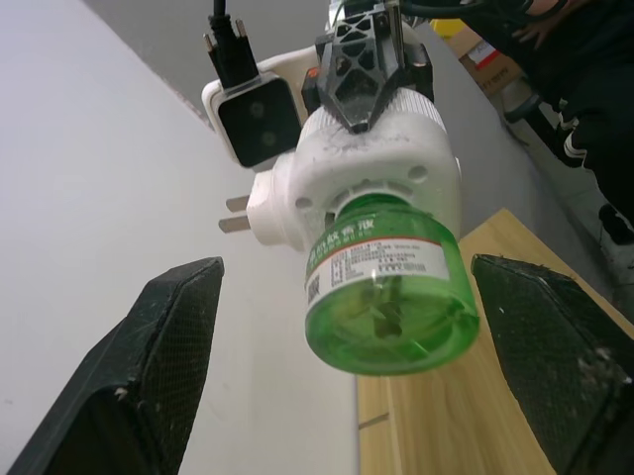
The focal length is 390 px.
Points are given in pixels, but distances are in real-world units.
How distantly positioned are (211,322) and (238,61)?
15.6 cm

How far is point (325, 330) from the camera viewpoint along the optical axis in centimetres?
9.0

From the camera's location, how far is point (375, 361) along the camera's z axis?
0.097 m

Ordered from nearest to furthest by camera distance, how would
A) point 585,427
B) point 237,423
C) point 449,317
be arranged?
point 585,427 → point 449,317 → point 237,423

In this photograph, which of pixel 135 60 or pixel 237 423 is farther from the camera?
pixel 135 60

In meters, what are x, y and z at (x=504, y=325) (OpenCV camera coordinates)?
(0.042, 0.020, 0.088)

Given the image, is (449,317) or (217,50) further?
(217,50)

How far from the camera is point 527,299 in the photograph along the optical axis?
0.078 metres

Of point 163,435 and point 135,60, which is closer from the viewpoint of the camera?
point 163,435

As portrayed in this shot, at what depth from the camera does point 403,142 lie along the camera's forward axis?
0.340 feet

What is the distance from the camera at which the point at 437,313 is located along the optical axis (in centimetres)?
8.5

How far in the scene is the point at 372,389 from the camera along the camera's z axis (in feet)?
1.646

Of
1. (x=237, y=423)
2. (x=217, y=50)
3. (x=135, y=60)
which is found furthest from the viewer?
(x=135, y=60)

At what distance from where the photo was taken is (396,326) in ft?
0.291

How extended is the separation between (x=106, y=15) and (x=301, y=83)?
1.977 feet

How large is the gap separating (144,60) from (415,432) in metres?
0.704

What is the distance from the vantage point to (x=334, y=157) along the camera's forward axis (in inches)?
4.20

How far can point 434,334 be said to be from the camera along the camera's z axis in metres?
0.090

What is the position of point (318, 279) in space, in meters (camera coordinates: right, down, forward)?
(0.000, 0.010, 0.090)

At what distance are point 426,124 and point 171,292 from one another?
81 millimetres

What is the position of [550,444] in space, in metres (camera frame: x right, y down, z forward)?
(0.043, 0.038, 0.071)

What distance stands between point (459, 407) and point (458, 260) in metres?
0.352

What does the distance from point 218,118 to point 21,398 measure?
21.0cm
